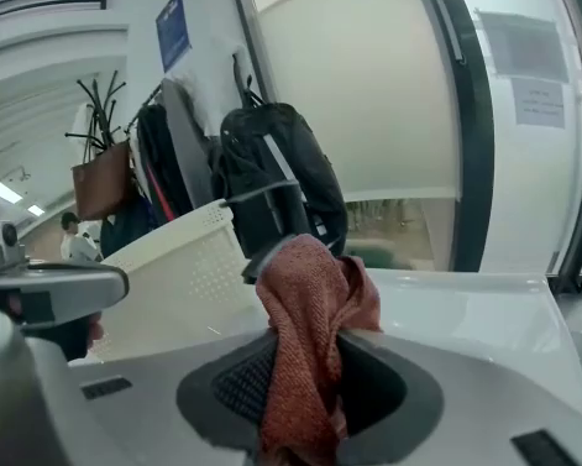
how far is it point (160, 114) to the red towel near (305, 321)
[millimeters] Straight line: 859 millimeters.
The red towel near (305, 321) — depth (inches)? It's 3.7 inches away.
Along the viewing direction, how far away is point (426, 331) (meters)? About 0.168 meters.
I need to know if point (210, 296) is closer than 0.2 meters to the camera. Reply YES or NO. NO
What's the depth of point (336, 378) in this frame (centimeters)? Estimated at 8.3 centimeters.
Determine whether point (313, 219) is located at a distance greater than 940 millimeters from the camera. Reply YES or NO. NO
